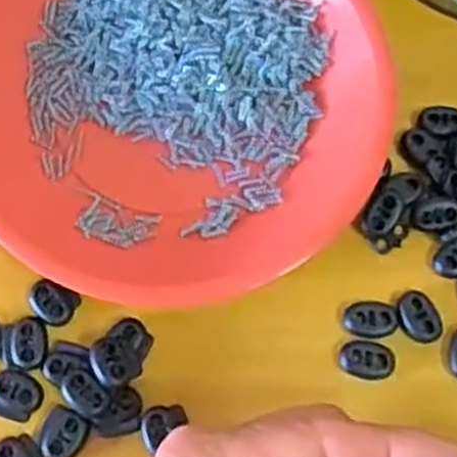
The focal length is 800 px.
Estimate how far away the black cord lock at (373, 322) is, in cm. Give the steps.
Endpoints: (341, 320), (398, 320)
True span ≈ 2.4 cm
Span in pixels = 398 - 341 = 57 px
Distance = focal length * true span / span in pixels = 800 * 2.4 / 57 = 33.7 cm
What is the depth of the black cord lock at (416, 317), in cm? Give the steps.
Endpoints: (419, 291), (419, 343)
True span ≈ 2.1 cm
Span in pixels = 343 - 291 = 52 px
Distance = focal length * true span / span in pixels = 800 * 2.1 / 52 = 32.3 cm
